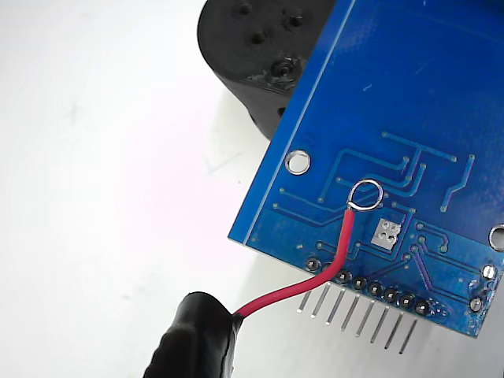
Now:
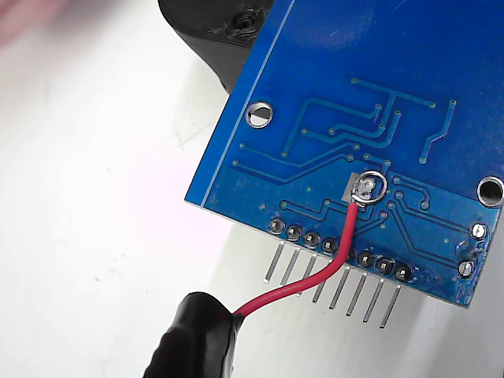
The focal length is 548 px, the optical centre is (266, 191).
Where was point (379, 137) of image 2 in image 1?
[405, 187]
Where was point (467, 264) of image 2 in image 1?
[477, 300]
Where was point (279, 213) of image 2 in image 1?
[315, 253]
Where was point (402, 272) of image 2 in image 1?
[422, 307]
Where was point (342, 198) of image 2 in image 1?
[372, 241]
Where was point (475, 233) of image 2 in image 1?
[485, 274]
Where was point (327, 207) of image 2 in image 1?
[358, 249]
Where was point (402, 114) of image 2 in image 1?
[426, 166]
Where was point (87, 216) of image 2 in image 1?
[117, 238]
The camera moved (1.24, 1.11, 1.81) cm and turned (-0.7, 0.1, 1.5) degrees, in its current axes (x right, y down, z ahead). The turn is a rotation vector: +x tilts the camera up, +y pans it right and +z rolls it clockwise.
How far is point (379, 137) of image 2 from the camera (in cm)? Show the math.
Match in image 1: (405, 187)
Lens distortion: small
Without the rotation = (405, 187) rotated by (0.7, -0.1, -1.5) degrees = (404, 177)
Shift in y = 177 - 137 = 40 px
Pixels from centre = 177 - 191 = -14 px
Depth = (focal length * move down - pixels from centre * move ahead) / shift = (548 * 1.11 - (-14) * 1.81) / 40 = (608.28 - (-25.34)) / 40 = 633.62 / 40 = 15.8 cm
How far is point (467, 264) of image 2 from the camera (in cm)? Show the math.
Match in image 1: (477, 300)
Lens distortion: too large to triangulate
Depth: about 14.0 cm
